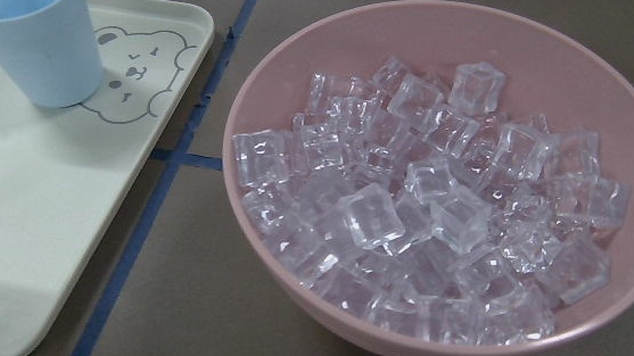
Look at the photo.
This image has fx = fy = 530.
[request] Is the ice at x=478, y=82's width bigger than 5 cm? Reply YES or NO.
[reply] NO
